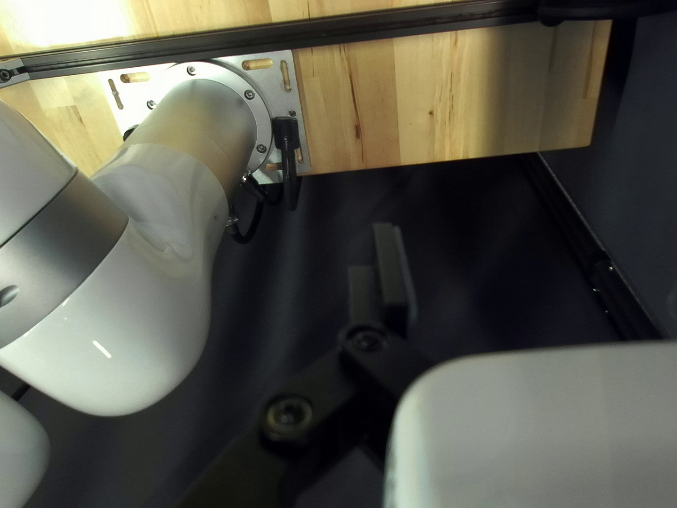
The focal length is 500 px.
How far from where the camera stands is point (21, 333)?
0.785ft

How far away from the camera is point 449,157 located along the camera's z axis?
0.520 m

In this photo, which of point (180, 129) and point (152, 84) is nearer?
point (180, 129)

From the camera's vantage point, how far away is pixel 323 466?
98 millimetres

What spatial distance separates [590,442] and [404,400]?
26mm

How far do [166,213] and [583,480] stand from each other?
0.289m

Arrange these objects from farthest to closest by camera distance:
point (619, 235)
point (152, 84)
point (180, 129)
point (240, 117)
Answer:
1. point (619, 235)
2. point (152, 84)
3. point (240, 117)
4. point (180, 129)

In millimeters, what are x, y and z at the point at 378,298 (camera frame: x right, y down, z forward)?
(10, 11, 119)

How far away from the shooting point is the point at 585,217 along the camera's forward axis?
70.6 centimetres

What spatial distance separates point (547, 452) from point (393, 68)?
447mm

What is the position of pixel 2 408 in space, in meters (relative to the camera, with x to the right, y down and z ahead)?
(-0.166, 0.076, 0.246)

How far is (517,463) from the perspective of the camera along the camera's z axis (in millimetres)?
64

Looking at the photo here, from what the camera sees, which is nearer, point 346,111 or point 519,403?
point 519,403

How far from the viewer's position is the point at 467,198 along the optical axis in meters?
0.835

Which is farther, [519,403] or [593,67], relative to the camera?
[593,67]

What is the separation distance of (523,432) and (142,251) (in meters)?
0.233

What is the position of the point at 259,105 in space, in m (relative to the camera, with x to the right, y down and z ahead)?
(-0.076, -0.142, 0.476)

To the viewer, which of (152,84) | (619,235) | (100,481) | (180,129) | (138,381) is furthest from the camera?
(619,235)

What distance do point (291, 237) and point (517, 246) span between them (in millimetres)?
352

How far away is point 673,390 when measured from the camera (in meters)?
0.072

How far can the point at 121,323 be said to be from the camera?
0.824 ft

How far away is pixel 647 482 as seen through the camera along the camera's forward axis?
0.197 ft

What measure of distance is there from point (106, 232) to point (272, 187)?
1.006 feet
